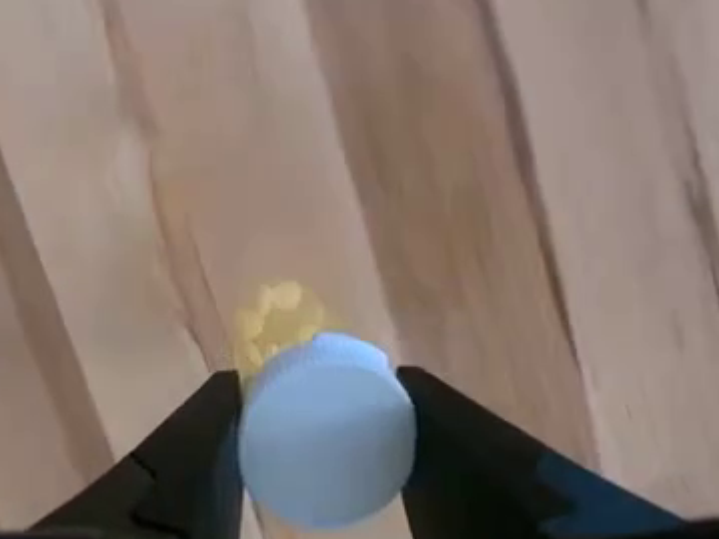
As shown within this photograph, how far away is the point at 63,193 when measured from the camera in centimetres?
16.5

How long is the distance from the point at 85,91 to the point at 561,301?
13.4cm

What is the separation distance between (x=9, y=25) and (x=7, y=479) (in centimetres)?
12.9

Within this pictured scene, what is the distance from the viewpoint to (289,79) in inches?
6.40

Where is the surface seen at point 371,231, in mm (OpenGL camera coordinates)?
(2, 10, -170)

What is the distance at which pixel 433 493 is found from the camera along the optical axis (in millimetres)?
86

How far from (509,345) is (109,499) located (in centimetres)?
13.3

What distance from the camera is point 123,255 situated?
0.169 m

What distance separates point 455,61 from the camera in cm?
16.4

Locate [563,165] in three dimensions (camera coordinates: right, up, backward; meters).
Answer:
(0.049, 0.025, -0.169)

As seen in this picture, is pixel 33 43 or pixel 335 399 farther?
pixel 33 43

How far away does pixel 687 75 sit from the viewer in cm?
16.7

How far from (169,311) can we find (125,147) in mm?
45

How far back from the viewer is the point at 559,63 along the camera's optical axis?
6.49 inches

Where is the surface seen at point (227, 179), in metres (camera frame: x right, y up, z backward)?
(-0.035, 0.023, -0.166)

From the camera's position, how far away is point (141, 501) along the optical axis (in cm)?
6.0

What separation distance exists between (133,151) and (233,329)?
0.178ft

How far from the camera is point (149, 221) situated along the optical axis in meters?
0.167

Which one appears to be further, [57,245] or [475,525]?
[57,245]

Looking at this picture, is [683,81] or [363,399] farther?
[683,81]
